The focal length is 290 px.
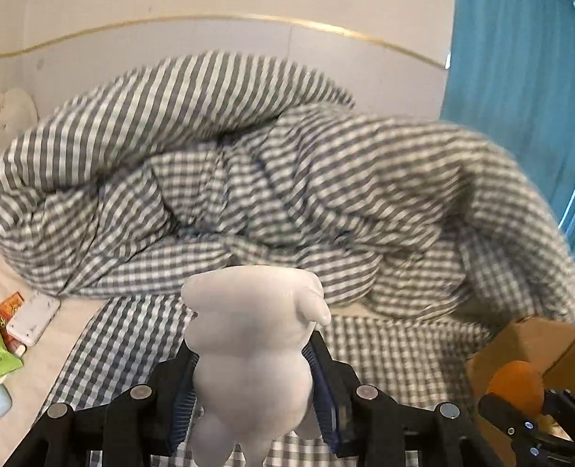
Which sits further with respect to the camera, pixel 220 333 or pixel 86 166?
pixel 86 166

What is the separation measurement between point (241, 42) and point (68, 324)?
3.775 feet

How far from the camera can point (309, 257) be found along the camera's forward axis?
1.546ft

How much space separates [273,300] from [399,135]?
35.2cm

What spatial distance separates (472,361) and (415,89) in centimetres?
118.4

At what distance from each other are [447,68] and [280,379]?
150.3cm

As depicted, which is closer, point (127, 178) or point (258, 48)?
point (127, 178)

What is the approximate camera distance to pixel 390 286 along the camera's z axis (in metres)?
0.48

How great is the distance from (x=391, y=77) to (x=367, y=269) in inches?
40.74

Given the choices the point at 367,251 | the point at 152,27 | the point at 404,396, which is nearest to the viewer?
the point at 404,396

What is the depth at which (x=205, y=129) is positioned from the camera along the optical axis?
0.38 meters

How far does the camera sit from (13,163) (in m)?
0.23

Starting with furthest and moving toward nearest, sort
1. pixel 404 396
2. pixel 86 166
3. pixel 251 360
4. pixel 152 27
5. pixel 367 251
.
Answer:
pixel 152 27, pixel 367 251, pixel 404 396, pixel 86 166, pixel 251 360

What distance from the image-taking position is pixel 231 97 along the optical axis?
37.4 centimetres

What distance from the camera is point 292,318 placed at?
9.1cm

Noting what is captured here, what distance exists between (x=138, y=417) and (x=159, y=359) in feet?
1.15

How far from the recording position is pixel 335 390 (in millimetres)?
76

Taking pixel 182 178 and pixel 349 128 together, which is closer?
pixel 349 128

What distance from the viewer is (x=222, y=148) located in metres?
0.46

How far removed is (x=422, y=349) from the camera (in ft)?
1.42

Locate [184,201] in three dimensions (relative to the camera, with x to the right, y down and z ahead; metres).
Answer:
(-0.160, -0.053, 0.435)

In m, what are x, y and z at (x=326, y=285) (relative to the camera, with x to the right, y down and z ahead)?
(0.064, 0.083, 0.462)

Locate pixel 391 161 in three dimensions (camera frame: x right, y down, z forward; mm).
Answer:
(143, -100, 371)
